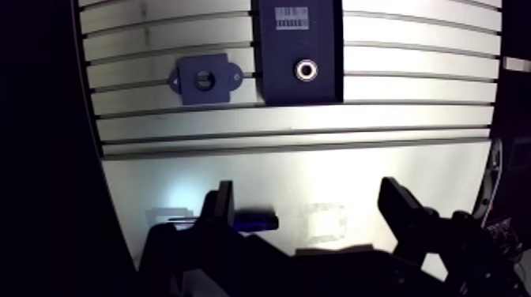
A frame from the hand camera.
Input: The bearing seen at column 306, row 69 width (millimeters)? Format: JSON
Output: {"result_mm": 36}
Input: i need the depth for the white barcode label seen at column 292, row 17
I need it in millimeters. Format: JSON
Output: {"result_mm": 430}
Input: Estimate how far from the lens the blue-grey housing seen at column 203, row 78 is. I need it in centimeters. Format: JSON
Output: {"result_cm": 46.7}
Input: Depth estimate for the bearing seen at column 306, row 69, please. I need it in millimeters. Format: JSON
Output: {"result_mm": 460}
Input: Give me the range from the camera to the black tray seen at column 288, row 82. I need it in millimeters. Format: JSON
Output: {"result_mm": 471}
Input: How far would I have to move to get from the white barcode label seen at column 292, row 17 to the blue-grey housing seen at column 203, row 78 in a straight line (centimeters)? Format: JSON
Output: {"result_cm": 16.9}
